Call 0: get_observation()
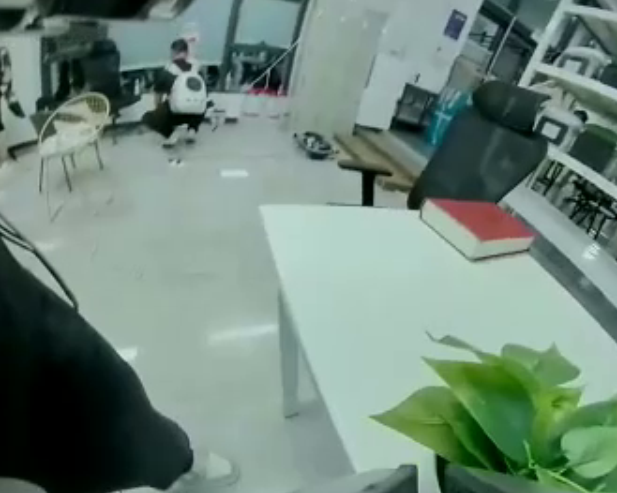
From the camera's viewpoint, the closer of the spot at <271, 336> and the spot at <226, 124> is the spot at <271, 336>.
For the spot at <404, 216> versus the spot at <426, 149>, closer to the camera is the spot at <404, 216>.
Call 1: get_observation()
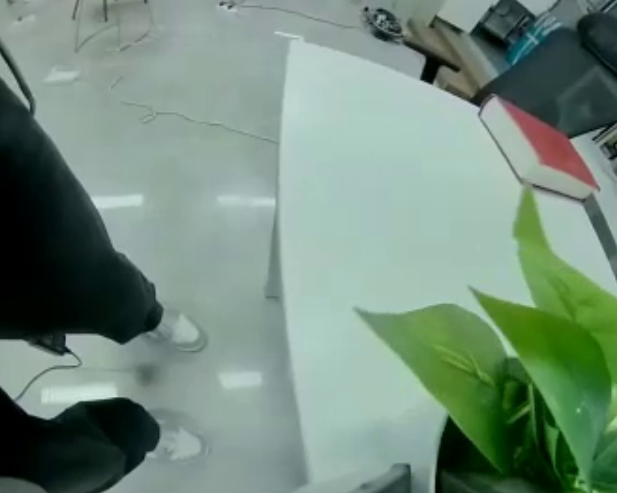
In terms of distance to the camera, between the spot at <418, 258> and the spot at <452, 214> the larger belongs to the spot at <452, 214>.
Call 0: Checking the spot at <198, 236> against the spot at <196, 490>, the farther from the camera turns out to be the spot at <198, 236>.
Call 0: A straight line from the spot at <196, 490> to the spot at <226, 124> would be 4.38 metres long.
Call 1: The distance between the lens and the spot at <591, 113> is 0.56 metres.
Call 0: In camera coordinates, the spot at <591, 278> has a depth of 0.91 metres.
